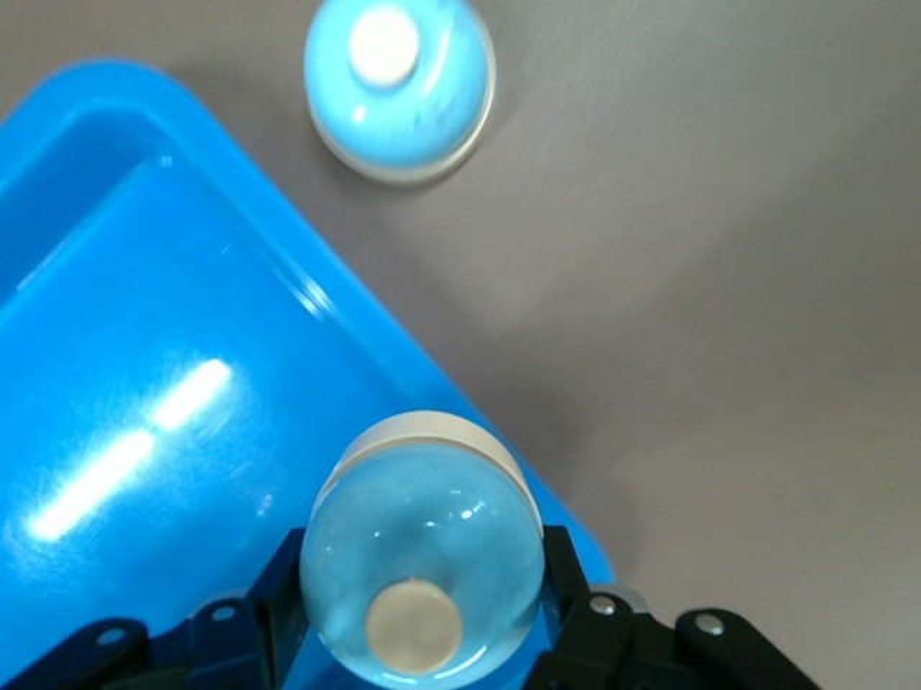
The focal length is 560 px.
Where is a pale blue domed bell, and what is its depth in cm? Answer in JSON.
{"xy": [419, 561], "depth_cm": 11.8}
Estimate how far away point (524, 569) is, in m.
0.12
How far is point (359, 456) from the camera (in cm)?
13.6
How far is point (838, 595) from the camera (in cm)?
22.2
